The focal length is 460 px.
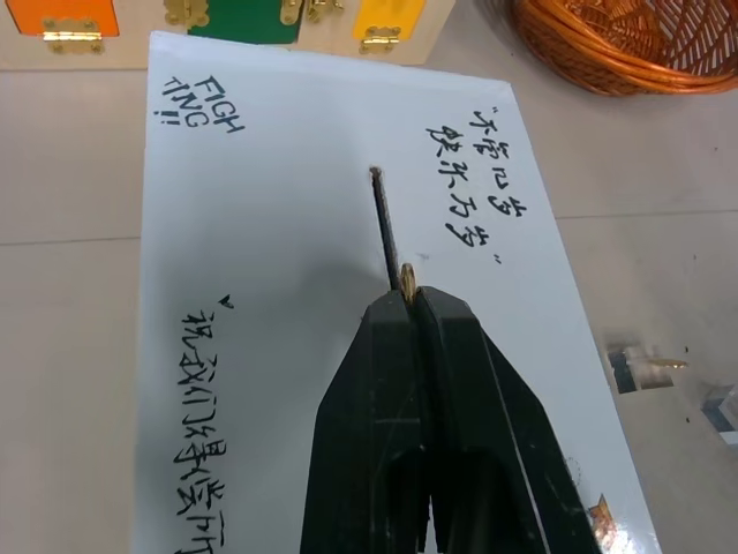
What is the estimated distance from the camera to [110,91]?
0.294 metres

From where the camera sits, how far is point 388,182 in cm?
13.2

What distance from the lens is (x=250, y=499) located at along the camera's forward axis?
0.093 metres

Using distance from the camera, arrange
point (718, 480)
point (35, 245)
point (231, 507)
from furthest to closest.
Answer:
point (718, 480) → point (35, 245) → point (231, 507)

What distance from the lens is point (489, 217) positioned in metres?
0.139

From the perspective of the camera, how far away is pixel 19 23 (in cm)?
25.7

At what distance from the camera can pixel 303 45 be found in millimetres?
317

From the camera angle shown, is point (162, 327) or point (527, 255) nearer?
point (162, 327)

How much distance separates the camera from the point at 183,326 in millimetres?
102

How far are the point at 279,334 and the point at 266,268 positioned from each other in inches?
0.67

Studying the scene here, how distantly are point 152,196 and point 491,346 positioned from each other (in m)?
0.090

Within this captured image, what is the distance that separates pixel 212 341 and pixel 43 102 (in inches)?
10.75

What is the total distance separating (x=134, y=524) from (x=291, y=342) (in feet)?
0.156

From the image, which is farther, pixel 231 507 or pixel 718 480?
pixel 718 480

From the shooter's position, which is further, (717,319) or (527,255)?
(717,319)

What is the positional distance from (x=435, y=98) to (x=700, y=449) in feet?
1.013

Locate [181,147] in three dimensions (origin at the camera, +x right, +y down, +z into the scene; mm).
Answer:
(-50, -35, 120)

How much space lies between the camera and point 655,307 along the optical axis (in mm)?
343

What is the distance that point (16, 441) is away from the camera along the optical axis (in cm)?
20.7

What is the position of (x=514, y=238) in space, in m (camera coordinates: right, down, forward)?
(0.044, -0.012, 0.138)

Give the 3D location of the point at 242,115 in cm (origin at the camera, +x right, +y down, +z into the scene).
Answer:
(-3.6, -4.6, 12.8)

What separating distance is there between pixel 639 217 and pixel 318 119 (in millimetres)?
345

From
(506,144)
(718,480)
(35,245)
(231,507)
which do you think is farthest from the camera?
(718,480)
